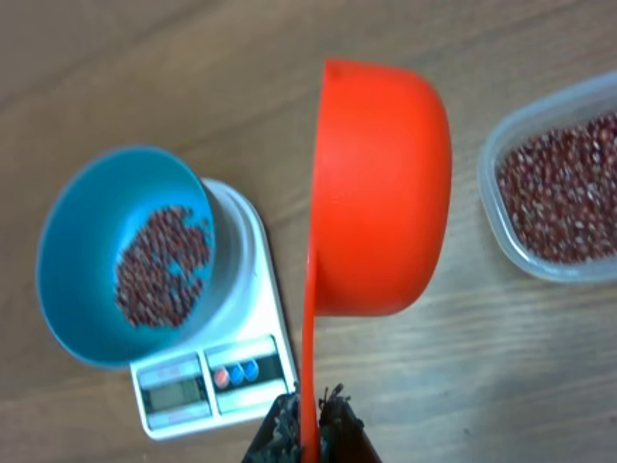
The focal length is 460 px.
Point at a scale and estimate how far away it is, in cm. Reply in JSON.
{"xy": [208, 384], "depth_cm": 39.1}
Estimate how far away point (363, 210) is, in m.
0.087
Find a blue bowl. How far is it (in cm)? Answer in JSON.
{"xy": [137, 180], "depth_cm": 38.8}
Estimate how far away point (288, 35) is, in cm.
45.3
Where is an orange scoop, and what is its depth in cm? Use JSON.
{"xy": [380, 199], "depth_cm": 8.7}
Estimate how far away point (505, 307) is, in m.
0.343
